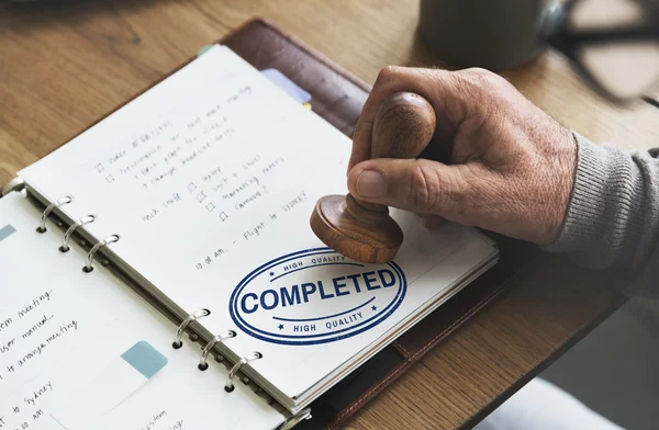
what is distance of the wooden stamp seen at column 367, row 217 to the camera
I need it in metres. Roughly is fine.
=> 0.68 m
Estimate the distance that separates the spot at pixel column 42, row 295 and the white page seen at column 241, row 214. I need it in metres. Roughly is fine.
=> 0.12 m
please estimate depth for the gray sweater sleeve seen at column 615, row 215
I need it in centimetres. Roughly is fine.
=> 68 cm
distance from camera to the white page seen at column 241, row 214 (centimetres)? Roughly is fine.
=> 70 cm
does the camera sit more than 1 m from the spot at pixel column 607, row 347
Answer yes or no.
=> no
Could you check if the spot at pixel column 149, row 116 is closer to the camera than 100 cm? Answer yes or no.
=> yes
